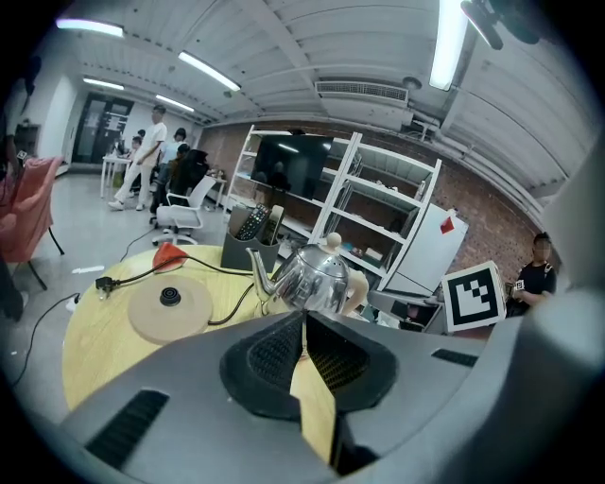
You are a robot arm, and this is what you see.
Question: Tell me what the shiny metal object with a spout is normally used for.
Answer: Boiling and pouring water

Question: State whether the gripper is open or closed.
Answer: The gripper looks closed, with its jaws around a wooden utensil.

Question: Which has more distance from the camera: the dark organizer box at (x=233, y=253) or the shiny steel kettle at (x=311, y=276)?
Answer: the dark organizer box

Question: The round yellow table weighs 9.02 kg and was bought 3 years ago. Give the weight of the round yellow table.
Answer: 9.02 kg

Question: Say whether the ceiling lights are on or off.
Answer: On

